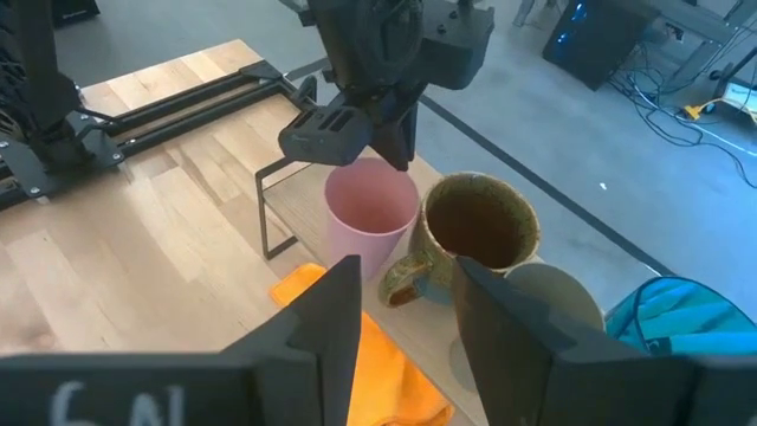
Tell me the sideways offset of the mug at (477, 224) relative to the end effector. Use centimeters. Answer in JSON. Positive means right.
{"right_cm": 8.6}
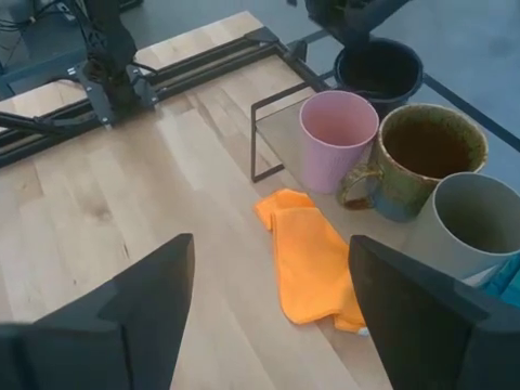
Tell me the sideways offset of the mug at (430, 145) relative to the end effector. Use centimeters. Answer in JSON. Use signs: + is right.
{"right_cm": 19.5}
